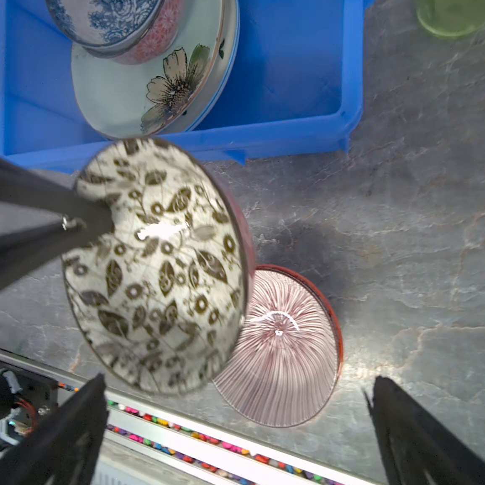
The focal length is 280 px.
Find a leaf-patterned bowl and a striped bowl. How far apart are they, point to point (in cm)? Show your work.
Leaf-patterned bowl: at (154, 273), depth ≈ 18.9 cm
Striped bowl: at (281, 352), depth ≈ 24.4 cm
Offset across the image ≈ 11.7 cm
Depth offset = 24.4 − 18.9 = 5.5 cm
Distance = √(offset across the image² + depth offset²) = √(11.7² + 5.5²) = 12.9 cm
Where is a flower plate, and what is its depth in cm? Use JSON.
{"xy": [120, 90], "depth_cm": 31.6}
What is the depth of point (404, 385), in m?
0.246
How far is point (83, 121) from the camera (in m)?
0.386
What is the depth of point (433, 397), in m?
0.238
